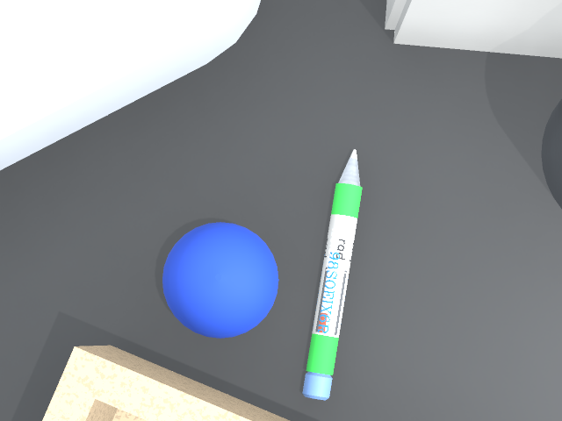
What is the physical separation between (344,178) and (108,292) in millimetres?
89

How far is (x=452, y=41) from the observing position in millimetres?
408

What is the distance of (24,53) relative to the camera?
1.353 ft

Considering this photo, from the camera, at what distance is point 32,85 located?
411 millimetres

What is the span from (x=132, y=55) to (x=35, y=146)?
2.08 inches

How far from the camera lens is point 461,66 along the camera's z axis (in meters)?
0.417

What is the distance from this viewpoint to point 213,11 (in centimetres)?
38.0

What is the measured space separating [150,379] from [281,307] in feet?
0.290

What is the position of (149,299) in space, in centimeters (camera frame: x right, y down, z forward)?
(-4.5, 3.0, 40.7)

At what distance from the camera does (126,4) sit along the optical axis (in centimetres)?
41.5

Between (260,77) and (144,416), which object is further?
(260,77)

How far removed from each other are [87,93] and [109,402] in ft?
0.339

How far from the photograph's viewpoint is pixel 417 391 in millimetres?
404

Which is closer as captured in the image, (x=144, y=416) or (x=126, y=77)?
(x=144, y=416)

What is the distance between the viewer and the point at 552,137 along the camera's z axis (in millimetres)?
398

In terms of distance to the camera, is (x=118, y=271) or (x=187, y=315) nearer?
(x=187, y=315)

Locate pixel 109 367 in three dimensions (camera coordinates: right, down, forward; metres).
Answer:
(-0.047, 0.043, 0.327)
